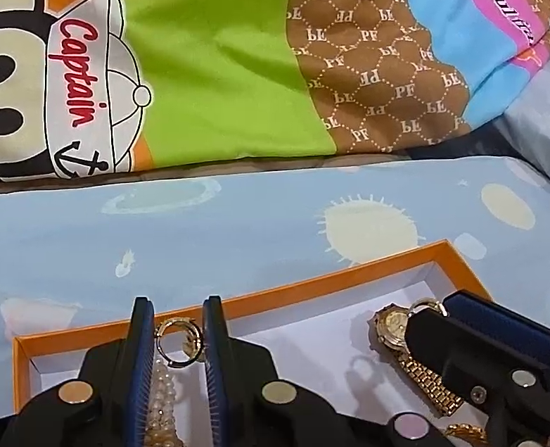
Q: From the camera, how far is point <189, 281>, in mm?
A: 209 millimeters
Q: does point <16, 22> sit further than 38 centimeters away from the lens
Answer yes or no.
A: no
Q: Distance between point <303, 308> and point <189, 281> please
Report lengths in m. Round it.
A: 0.06 meters
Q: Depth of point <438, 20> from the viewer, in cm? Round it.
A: 38 centimeters
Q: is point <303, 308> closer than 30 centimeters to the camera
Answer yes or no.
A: yes
